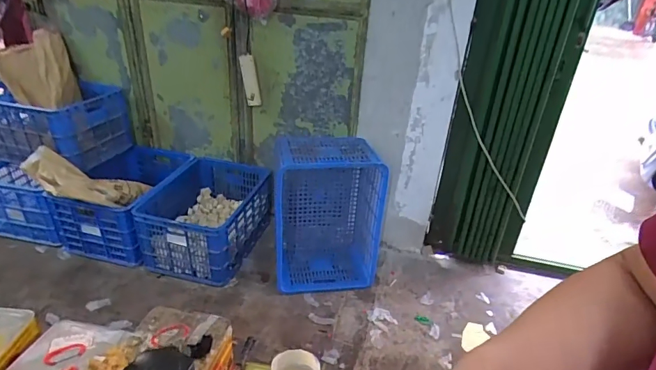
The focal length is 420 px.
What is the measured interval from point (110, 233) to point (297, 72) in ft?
3.404

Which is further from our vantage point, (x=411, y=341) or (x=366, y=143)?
(x=366, y=143)

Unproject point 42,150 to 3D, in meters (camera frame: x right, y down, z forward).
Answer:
(-1.115, -0.133, 1.632)

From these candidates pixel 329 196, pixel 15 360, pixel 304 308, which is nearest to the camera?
pixel 15 360

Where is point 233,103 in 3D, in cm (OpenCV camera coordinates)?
(-42.5, -36.4, 189.8)

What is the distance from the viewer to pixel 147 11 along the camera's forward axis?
69.83 inches

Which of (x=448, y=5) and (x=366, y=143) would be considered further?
(x=366, y=143)

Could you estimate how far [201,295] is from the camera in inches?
68.63

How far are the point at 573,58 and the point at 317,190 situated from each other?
1105 mm

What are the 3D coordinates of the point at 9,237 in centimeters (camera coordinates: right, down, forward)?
(-143.7, 23.8, 185.7)

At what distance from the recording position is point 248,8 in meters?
1.570

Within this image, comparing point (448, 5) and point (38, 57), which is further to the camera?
point (38, 57)

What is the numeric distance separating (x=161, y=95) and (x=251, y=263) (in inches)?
36.14

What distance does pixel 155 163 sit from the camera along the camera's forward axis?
7.241 ft

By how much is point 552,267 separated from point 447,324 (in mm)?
657

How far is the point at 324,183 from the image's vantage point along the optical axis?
1.812 metres

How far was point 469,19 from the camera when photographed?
5.093ft

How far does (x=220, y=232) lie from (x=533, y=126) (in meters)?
1.310

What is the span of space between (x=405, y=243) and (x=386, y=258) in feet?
0.402

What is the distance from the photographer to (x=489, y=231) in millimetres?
1949

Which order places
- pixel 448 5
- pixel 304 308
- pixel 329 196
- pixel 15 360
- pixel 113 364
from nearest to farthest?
pixel 113 364 → pixel 15 360 → pixel 448 5 → pixel 304 308 → pixel 329 196

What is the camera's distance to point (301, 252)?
1884 millimetres

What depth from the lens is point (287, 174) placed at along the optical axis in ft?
5.528
